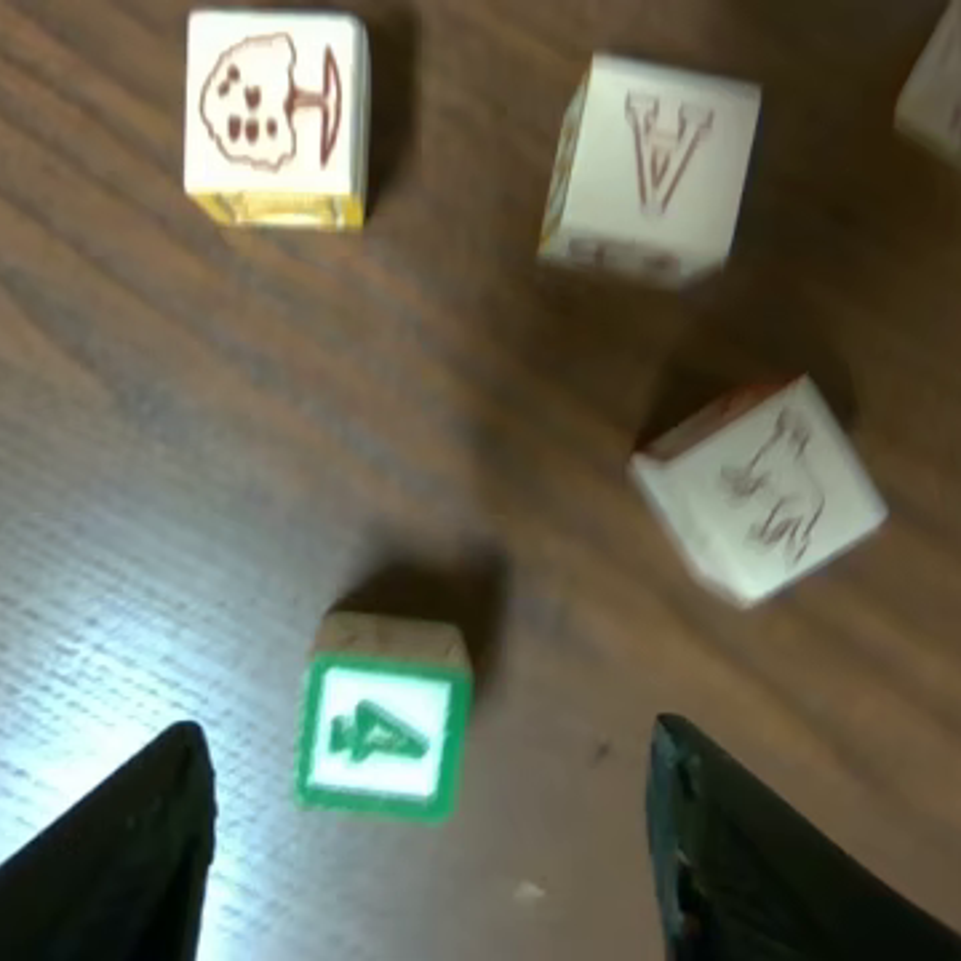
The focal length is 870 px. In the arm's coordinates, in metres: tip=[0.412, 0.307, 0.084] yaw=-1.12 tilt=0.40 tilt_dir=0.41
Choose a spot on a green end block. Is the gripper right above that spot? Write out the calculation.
Green end block: pixel (383, 706)
Spot straight below the gripper: (408, 662)
Gap right in the image ~ -0.005 m
Gap up in the image ~ -0.008 m
Image right, in the arm's axes = (cos(yaw), sin(yaw)) = (cos(-1.12), sin(-1.12)) = (0.436, -0.900)
Image up, in the arm's axes = (-sin(yaw), cos(yaw)) = (0.900, 0.436)
Move = gap right * image right + gap up * image up = -0.005 * (0.436, -0.900) + (-0.008) * (0.900, 0.436) = (-0.009, 0.001) m
Goal = tip + move = (0.412, 0.307) + (-0.009, 0.001) = (0.403, 0.308) m
Distance to move = sqrt((-0.009)**2 + 0.001**2) = 0.009 m
Lined up (within 0.02 m)? 0.009 < 0.02, so yes
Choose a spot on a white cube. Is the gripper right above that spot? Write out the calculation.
White cube: pixel (276, 65)
Spot straight below the gripper: (408, 662)
Gap right in the image ~ -0.023 m
Gap up in the image ~ 0.103 m
Image right, in the arm's axes = (cos(yaw), sin(yaw)) = (cos(-1.12), sin(-1.12)) = (0.436, -0.900)
Image up, in the arm's axes = (-sin(yaw), cos(yaw)) = (0.900, 0.436)
Move = gap right * image right + gap up * image up = -0.023 * (0.436, -0.900) + 0.103 * (0.900, 0.436) = (0.083, 0.066) m
Goal = tip + move = (0.412, 0.307) + (0.083, 0.066) = (0.495, 0.373) m
Distance to move = sqrt(0.083**2 + 0.066**2) = 0.106 m
Lined up (within 0.02 m)? 0.106 >= 0.02, so no
